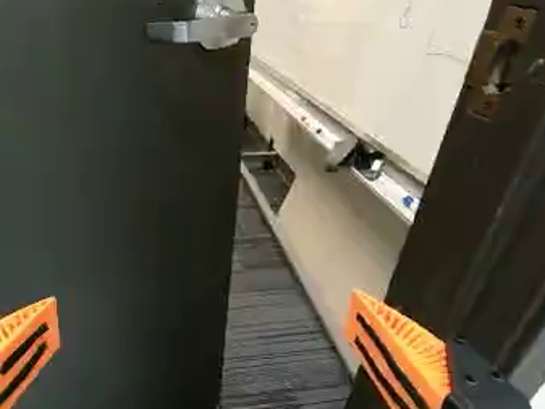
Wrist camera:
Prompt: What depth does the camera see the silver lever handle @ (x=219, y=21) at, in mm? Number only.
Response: 478

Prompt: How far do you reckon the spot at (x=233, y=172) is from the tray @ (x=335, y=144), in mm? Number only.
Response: 386

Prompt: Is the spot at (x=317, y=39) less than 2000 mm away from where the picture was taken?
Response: yes

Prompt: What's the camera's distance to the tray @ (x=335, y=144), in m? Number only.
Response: 1.004

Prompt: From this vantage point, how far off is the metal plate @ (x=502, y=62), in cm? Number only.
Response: 29.0

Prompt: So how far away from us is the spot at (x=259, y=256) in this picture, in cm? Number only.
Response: 172.1

